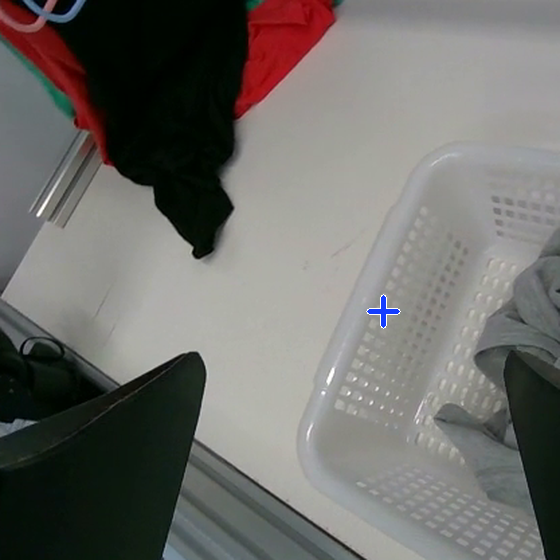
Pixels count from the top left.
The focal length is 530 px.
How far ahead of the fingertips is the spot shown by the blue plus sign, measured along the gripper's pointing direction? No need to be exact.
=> 16 centimeters from the fingertips.
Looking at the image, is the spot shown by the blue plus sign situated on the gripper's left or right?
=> I'm going with right.
